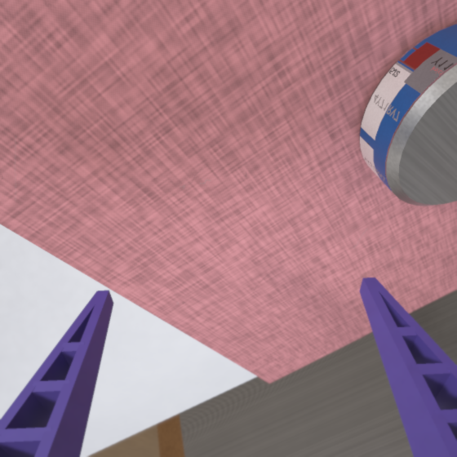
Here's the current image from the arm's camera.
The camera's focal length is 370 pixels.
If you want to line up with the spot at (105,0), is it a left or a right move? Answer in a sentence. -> To center on the spot at (105,0), the arm must translate left.
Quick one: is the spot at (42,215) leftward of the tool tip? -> Yes
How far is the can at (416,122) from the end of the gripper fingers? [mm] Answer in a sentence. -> The distance from the fingertips to the can at (416,122) is 105 mm.
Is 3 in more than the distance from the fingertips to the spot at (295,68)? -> No
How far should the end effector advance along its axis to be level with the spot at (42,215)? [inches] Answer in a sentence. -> Looking down the gripper's axis, the fingertips are behind the spot at (42,215) by 2 in.
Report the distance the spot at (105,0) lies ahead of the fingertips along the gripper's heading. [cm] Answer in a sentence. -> Moving straight along its axis, the tool tip reaches the level of the spot at (105,0) after 6 cm.
